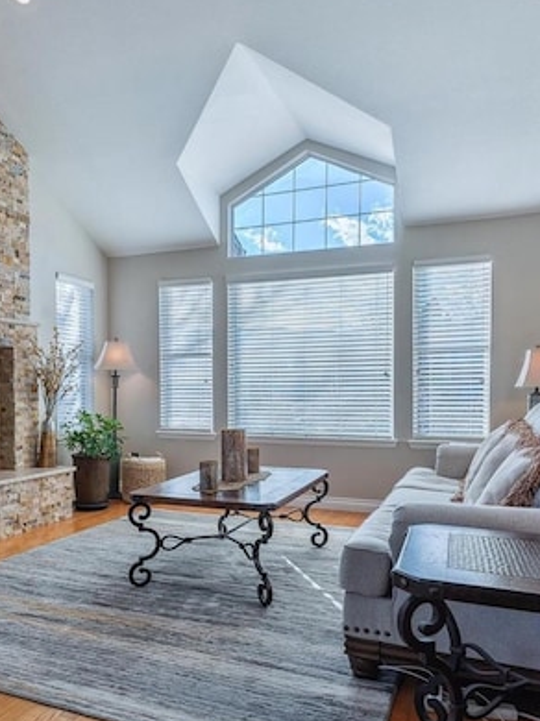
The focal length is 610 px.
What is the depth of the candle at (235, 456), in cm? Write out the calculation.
Opposite edges: (232, 428), (235, 483)
Real size ≈ 34.2 cm
Apparent size = √((235 - 232)² + (483 - 428)²) = 55 px
Distance from the camera = focal length × real size / apparent size = 610 × 34.2 / 55 = 379.3 cm
